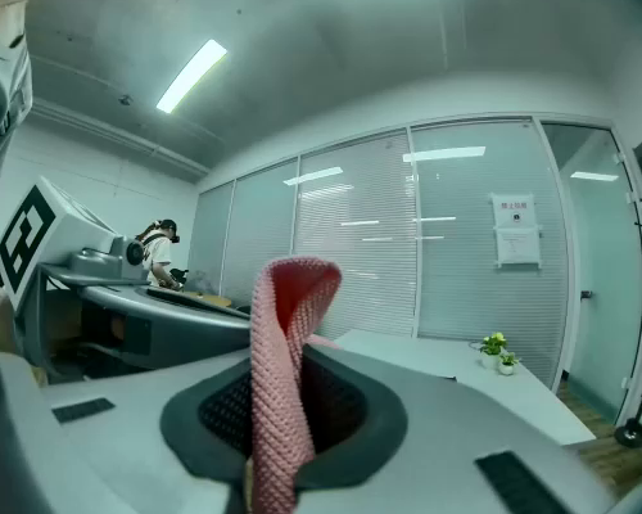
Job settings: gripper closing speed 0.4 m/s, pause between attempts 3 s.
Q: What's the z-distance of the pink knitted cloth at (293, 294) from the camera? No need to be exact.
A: 0.1 m from the camera.
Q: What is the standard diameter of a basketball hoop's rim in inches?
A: A standard basketball rim is 18 inches across on the inside.
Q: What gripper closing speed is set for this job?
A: 0.4 m/s
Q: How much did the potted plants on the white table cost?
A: The photo can't show what the plants cost, so I can't tell.
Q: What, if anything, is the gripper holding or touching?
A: It is touching a piece of pink textured fabric.
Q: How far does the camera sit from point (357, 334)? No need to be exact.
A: About 1.2 m.
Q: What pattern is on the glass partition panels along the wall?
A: Fine horizontal stripes
